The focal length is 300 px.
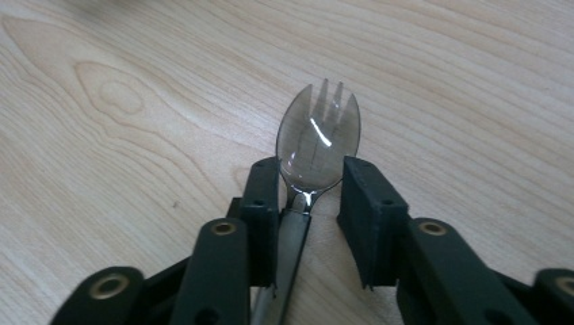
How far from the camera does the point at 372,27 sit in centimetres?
13.8

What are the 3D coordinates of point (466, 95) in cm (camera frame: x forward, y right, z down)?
(12.4, 7.6, -2.8)

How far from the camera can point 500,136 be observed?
0.387 feet

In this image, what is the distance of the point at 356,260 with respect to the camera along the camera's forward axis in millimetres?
82

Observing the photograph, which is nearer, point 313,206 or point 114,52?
point 313,206

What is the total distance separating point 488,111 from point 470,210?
1.70 inches

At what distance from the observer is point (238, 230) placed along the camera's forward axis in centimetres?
6.7

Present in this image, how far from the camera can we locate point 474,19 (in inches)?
5.31

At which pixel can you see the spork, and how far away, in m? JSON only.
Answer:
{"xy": [316, 145], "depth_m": 0.100}

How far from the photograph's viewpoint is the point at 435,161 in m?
0.117

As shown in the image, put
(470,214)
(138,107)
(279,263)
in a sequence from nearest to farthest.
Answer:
(279,263) → (470,214) → (138,107)

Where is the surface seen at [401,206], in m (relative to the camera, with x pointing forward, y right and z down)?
(0.070, 0.027, 0.011)

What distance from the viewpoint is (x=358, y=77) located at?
130 millimetres

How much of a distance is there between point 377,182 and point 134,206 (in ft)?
0.319

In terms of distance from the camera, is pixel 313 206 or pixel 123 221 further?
pixel 123 221

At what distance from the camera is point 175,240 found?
11.6 cm

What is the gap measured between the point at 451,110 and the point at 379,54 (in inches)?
1.55

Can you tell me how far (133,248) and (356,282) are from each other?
0.087 m
